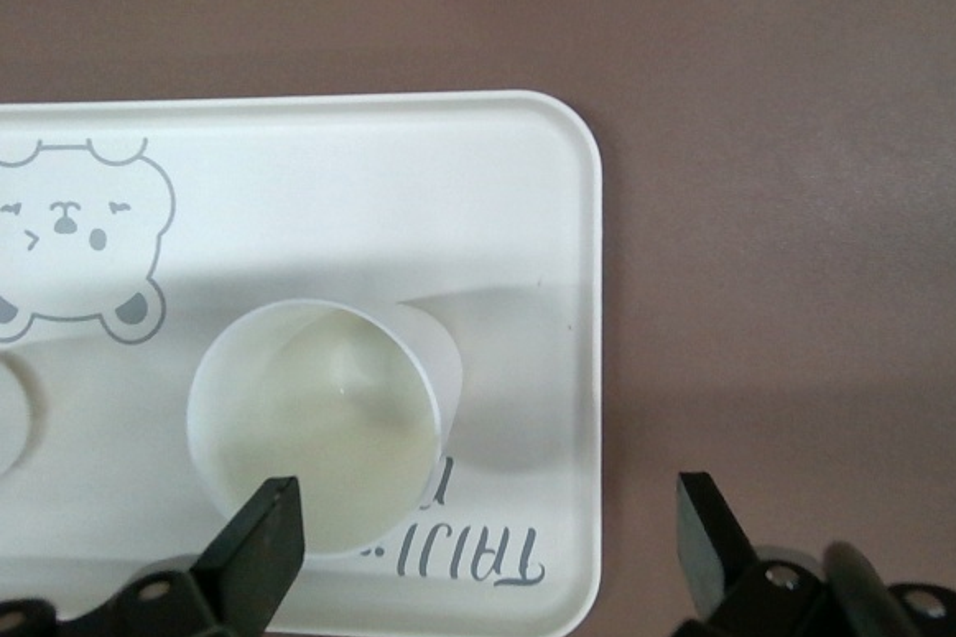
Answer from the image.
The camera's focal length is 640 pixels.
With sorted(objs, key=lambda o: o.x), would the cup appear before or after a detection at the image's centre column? before
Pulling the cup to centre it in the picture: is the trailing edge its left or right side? left
